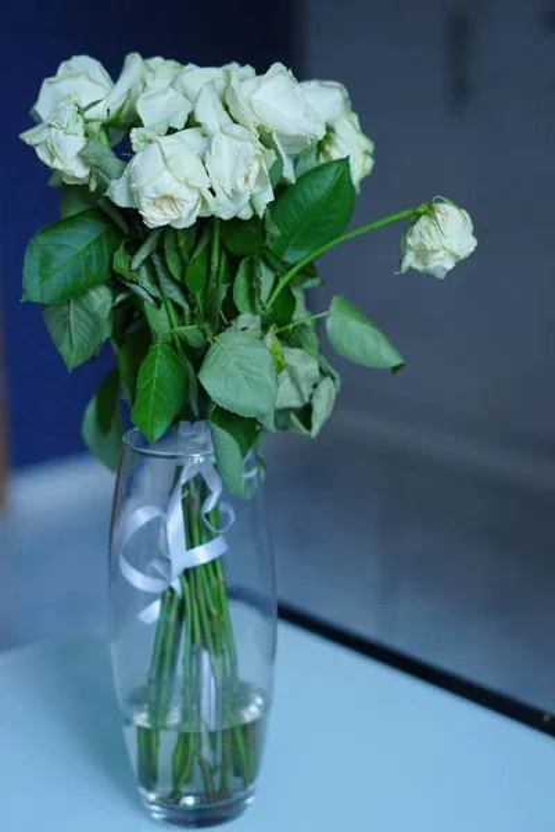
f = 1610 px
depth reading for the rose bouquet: 1.04 meters.
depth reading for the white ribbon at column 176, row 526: 1.05 meters.
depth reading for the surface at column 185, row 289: 1.04 meters.
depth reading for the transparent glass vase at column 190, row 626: 1.06 meters.
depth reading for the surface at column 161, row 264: 1.03 meters.
